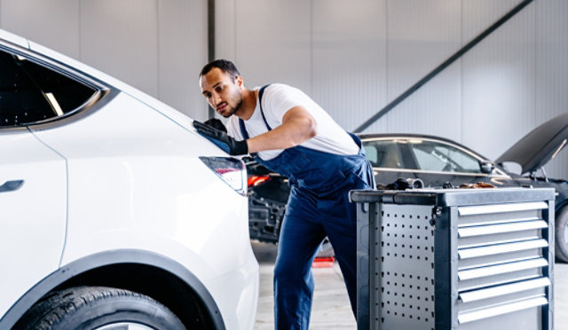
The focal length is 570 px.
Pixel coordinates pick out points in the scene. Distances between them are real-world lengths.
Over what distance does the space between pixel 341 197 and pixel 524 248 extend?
2.46 feet

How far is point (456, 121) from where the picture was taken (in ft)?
33.9

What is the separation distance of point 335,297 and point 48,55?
3098mm

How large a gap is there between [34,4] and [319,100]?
492cm

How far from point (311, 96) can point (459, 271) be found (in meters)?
8.13

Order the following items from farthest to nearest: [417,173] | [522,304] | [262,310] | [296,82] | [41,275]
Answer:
1. [296,82]
2. [417,173]
3. [262,310]
4. [522,304]
5. [41,275]

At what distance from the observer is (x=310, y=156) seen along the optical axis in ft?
7.98

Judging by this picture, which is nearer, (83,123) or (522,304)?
(83,123)

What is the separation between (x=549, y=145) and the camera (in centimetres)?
527

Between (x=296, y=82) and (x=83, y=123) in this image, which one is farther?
(x=296, y=82)

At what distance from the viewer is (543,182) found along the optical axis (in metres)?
5.96

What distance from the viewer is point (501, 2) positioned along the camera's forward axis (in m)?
10.6

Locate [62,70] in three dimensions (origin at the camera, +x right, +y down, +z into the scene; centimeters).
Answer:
(-66, -28, 169)

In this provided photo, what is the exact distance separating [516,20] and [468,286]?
386 inches

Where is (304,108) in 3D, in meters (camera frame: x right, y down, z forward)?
(0.08, -0.23, 2.31)

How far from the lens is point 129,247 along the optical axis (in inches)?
62.1

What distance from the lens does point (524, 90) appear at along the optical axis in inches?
417

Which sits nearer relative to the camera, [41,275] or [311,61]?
[41,275]

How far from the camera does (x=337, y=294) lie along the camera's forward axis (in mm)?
4391

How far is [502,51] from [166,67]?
609 cm

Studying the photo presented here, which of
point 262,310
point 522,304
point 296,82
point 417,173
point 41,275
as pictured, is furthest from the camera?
point 296,82

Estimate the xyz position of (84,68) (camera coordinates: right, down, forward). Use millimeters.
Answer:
(-610, -295, 1748)

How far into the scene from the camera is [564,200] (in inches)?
229
